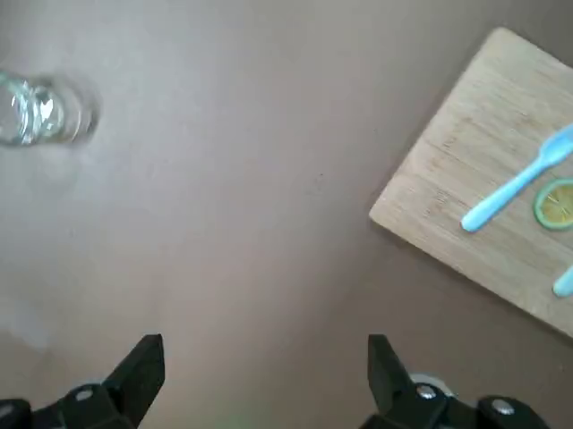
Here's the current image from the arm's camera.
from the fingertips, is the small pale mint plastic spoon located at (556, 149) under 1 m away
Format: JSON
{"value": true}

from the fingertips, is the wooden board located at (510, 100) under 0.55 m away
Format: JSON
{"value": true}

